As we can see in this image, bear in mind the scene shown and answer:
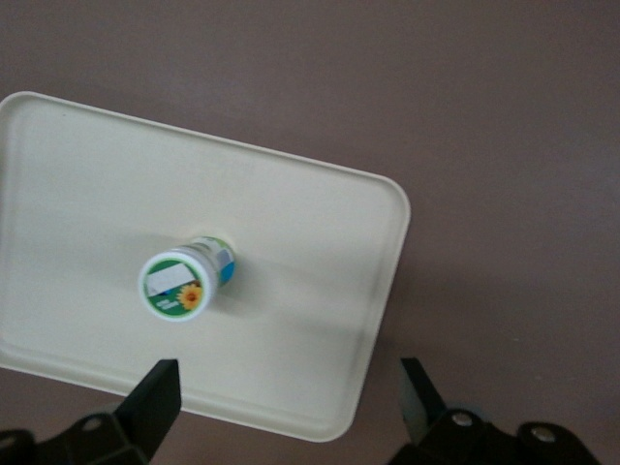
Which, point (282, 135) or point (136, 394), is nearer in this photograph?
point (136, 394)

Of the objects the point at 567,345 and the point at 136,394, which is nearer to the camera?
the point at 136,394

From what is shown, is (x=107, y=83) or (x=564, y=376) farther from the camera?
(x=564, y=376)

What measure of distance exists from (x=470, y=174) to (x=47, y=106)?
39.2 cm

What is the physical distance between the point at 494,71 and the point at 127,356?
441 millimetres

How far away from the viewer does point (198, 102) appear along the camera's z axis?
1.102ft

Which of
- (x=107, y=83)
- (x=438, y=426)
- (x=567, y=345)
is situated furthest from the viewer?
(x=567, y=345)

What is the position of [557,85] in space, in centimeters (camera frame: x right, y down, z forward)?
(21.4, -13.0, 32.6)

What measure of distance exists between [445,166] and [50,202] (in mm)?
372

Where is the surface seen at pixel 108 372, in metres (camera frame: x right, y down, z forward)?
(-0.211, 0.143, 0.378)

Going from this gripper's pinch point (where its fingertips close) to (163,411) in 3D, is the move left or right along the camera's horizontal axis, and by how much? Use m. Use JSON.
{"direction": "left", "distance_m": 0.041}

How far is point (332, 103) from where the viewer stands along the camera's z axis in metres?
0.33

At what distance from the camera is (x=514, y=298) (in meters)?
0.35

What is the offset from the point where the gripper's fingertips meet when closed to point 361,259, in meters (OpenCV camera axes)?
(0.054, -0.029, 0.197)

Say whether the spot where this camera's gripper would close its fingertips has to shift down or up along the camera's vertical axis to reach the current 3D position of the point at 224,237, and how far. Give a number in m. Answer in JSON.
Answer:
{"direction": "up", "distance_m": 0.049}

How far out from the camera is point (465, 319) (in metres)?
0.36

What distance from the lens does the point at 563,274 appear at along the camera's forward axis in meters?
0.35

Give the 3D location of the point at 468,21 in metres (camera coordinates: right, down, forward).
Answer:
(0.133, -0.183, 0.320)

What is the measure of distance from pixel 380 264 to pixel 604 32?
278mm

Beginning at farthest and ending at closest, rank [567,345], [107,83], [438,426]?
[567,345] → [107,83] → [438,426]

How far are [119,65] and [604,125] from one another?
17.23 inches

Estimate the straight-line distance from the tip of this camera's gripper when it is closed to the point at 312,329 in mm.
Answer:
214

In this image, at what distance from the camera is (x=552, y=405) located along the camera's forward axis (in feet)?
1.21

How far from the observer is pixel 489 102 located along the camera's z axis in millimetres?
329

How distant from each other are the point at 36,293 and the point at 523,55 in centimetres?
50.8

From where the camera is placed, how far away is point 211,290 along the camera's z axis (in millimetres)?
276

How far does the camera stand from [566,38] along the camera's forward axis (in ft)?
1.05
